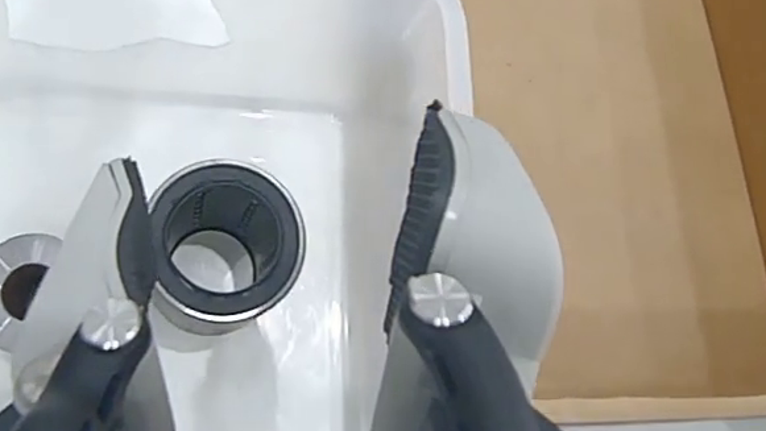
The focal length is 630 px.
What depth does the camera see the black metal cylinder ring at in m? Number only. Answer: 0.213
